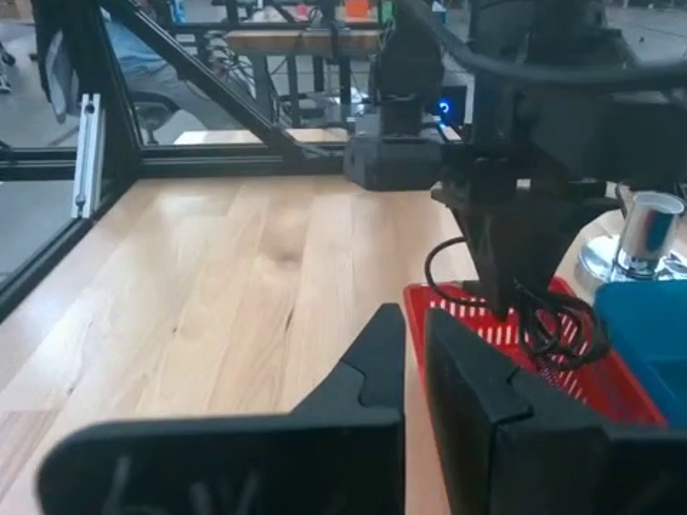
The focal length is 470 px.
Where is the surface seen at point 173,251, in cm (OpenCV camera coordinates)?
(-16.6, -0.6, 47.4)

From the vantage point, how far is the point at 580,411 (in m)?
0.060

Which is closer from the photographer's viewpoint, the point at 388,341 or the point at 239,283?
the point at 388,341

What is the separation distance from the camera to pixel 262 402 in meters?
0.309

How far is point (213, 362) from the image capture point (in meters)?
0.342

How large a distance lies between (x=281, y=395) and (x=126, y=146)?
440 millimetres

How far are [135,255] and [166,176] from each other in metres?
0.191

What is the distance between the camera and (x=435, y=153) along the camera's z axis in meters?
0.201

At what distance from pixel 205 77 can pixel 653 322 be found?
525mm

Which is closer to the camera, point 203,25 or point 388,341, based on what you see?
point 388,341

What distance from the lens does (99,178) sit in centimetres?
56.2

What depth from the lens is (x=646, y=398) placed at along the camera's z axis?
0.736 feet

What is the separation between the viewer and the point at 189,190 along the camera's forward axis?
594mm

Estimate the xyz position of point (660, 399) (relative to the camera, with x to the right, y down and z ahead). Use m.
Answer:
(0.162, 0.073, 0.222)

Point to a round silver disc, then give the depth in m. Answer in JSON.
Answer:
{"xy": [639, 236], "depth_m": 0.363}

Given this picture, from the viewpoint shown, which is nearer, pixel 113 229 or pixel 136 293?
pixel 136 293

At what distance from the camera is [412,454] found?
3.5 centimetres

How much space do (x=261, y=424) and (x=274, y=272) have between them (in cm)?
40.2
